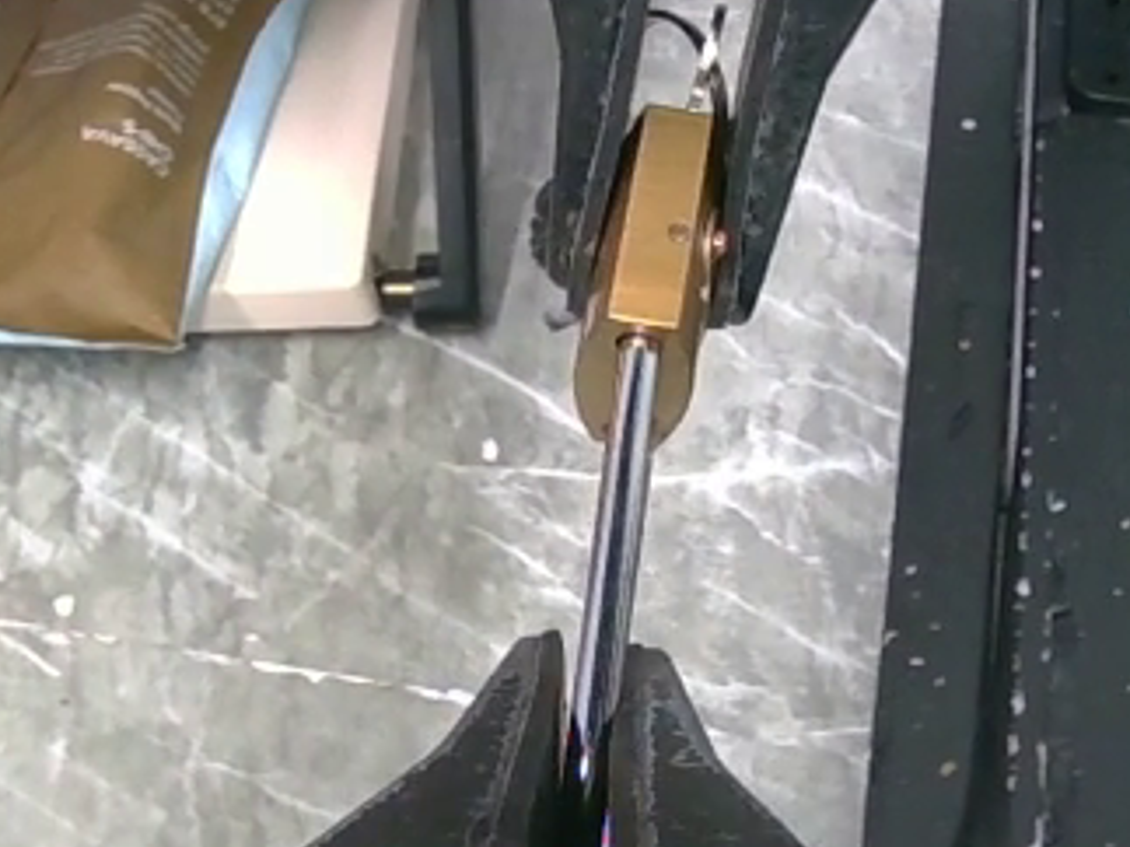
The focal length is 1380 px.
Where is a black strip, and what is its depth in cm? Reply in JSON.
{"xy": [932, 684], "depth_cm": 42.5}
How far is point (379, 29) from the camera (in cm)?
49.1
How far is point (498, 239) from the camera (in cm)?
49.0
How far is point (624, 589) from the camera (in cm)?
14.0
